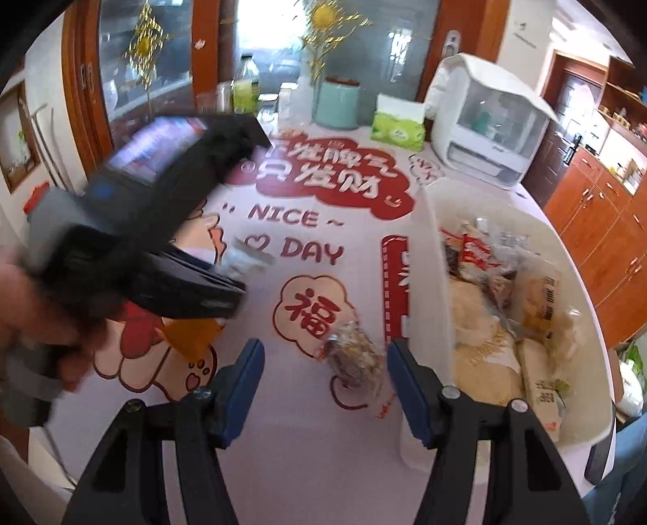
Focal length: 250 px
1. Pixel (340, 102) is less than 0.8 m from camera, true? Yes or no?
yes
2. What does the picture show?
A gripper reaches over a table with a cartoon-print cloth, where a small clear packet lies beside a pale bin of packaged items.
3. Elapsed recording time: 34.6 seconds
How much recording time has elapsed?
34.6 seconds
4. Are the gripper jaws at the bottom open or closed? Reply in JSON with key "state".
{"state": "open"}
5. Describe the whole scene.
A table covered with a pink and red printed cloth holds a pale bin full of packaged items, with a white appliance, a green pack and a teal canister toward the back. A hand holds a black gripper device at the left, and another gripper's dark jaws point in from the bottom. Wood-framed glass doors and reddish-brown cabinets are in the background.
